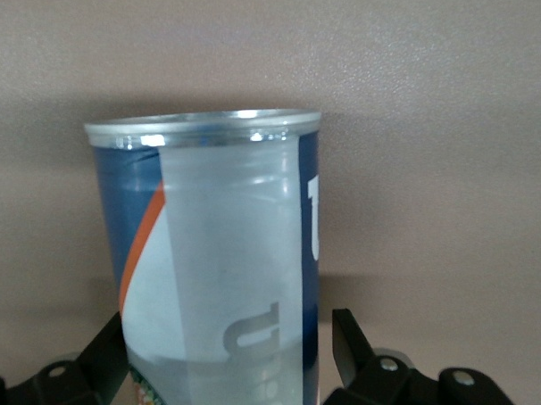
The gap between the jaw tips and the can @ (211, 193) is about 92 millimetres.
